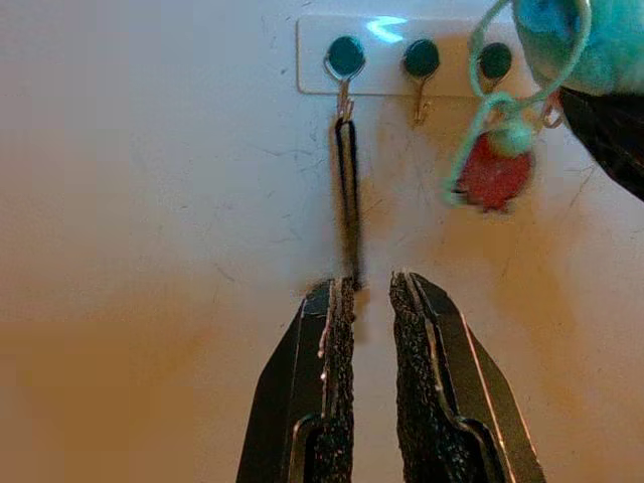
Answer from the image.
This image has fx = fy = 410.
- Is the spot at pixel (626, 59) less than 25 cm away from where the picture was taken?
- Yes
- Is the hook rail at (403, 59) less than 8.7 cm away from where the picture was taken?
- No
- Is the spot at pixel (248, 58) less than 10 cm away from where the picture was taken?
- No
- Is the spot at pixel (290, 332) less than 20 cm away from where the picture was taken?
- Yes
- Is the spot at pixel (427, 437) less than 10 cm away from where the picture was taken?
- Yes
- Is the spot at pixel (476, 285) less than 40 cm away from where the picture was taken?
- Yes
